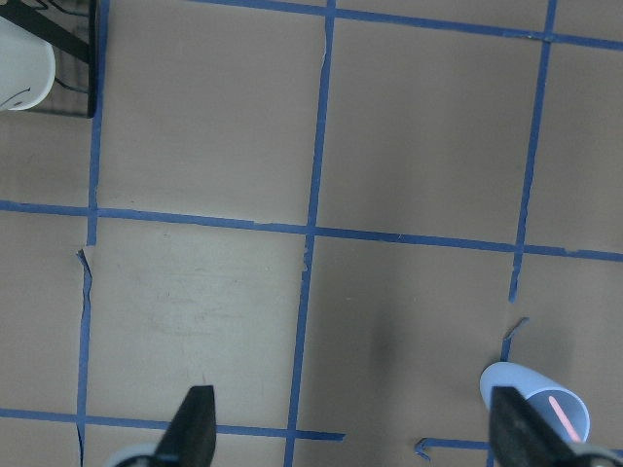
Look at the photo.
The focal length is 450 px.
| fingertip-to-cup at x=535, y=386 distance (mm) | 352 |
